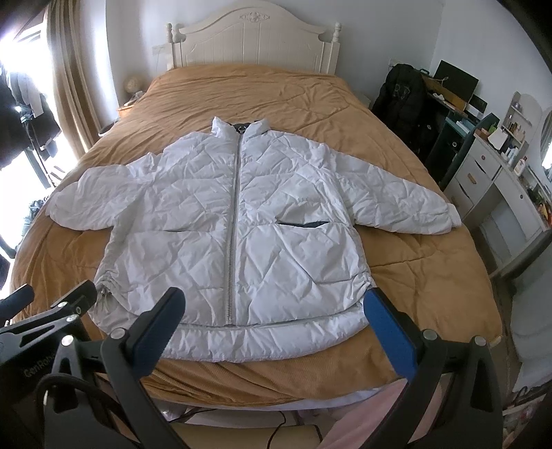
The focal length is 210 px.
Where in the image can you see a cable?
(275, 431)

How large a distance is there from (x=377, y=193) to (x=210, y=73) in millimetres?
1480

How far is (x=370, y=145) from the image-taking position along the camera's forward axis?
0.72 m

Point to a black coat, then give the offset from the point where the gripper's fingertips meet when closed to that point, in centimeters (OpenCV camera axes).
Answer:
(400, 100), offset (95.1, -100.3, 103.4)

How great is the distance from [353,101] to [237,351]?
1.35 m

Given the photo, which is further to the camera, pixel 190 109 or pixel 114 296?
pixel 190 109

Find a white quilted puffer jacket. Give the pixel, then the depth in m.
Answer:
[193, 207], 0.452 m

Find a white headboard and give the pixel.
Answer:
(255, 38)

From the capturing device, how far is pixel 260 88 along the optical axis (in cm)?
104.5

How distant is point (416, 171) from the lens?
0.65 metres

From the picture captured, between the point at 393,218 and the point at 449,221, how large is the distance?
0.23 metres

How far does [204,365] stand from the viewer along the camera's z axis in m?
0.27

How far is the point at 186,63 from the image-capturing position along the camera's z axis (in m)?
1.26

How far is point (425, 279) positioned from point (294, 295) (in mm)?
330

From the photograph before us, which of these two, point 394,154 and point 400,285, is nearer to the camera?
point 400,285

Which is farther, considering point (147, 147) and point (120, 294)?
point (147, 147)

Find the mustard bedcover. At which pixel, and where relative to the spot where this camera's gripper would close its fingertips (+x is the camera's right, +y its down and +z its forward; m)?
(407, 263), offset (0.312, 0.041, 0.293)

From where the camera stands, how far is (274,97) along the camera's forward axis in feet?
3.10

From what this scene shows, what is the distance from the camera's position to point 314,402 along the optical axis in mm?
265

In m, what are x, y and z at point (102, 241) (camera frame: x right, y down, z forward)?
(-0.396, 0.027, 0.377)

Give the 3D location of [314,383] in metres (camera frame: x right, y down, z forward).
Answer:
(0.065, 0.241, 0.266)

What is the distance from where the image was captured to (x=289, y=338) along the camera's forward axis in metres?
0.29
